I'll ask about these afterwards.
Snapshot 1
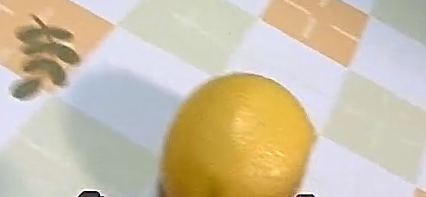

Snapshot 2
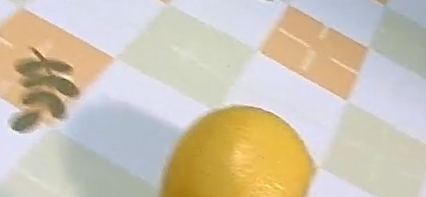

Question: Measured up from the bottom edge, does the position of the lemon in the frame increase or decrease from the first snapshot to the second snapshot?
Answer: Decrease

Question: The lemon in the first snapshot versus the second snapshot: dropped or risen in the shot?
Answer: Risen

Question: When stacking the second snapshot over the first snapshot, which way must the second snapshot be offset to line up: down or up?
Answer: Up

